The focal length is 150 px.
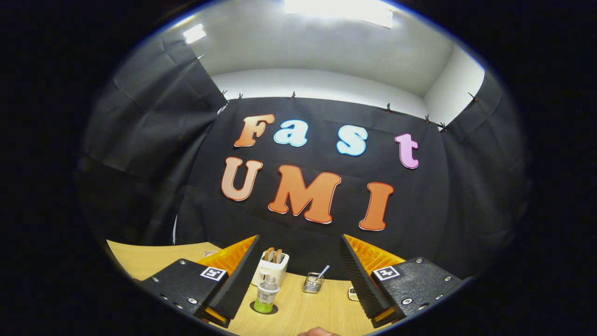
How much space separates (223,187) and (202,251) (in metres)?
0.485

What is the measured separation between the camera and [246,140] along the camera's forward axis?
1026 mm

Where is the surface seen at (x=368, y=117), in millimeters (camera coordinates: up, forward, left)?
(456, 948, -468)

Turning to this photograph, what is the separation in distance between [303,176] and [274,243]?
0.434 meters

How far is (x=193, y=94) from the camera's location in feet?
2.838

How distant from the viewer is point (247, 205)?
82.0 centimetres

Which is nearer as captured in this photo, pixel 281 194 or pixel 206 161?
pixel 281 194

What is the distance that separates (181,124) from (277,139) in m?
0.800

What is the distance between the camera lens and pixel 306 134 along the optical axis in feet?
3.099

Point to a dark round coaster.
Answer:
(274, 310)

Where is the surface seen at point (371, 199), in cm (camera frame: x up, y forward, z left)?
(-14.4, 70.2, -34.4)

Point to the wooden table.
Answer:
(308, 312)

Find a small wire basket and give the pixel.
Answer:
(312, 283)

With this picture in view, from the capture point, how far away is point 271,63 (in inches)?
77.85

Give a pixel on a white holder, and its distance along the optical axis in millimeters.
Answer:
[273,269], 448 millimeters

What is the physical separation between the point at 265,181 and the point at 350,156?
50.3cm

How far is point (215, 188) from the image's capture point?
91.0cm

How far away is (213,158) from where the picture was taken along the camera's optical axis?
1.012m

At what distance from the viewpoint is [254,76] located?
2.081 m

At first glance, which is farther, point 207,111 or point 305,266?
point 207,111

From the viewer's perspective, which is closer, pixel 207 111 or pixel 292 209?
pixel 292 209
